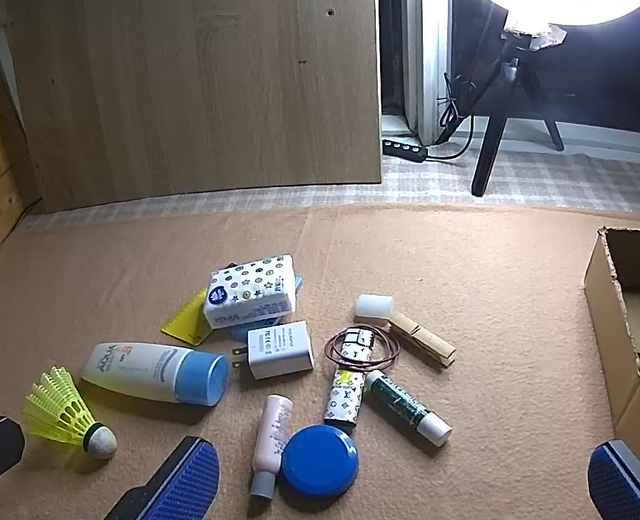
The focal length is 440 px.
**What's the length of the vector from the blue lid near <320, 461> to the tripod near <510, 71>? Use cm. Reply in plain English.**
The tripod near <510, 71> lies at a distance from the blue lid near <320, 461> of about 44.1 cm.

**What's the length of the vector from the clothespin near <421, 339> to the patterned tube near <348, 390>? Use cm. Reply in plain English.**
The patterned tube near <348, 390> lies at a distance from the clothespin near <421, 339> of about 6.8 cm.

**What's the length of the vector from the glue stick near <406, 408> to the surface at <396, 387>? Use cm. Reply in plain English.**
The surface at <396, 387> lies at a distance from the glue stick near <406, 408> of about 1.8 cm.

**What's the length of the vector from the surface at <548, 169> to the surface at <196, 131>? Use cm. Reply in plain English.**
The surface at <196, 131> lies at a distance from the surface at <548, 169> of about 45.5 cm.

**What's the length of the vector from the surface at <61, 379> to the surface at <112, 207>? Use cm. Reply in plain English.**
The surface at <112, 207> lies at a distance from the surface at <61, 379> of about 35.8 cm.

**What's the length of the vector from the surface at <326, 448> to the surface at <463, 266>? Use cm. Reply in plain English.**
The surface at <463, 266> lies at a distance from the surface at <326, 448> of about 21.5 cm.

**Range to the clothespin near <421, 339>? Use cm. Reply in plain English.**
The image puts the clothespin near <421, 339> at a depth of 32.1 cm.

